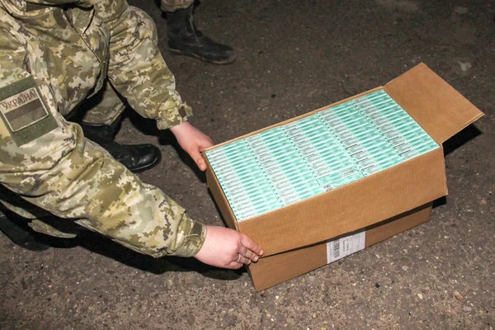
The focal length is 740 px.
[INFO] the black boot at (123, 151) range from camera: 2.28 metres.
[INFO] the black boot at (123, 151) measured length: 0.27 metres.
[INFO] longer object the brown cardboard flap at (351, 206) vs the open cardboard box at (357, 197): The open cardboard box.
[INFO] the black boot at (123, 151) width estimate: 0.12 metres.
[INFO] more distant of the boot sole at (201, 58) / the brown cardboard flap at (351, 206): The boot sole.
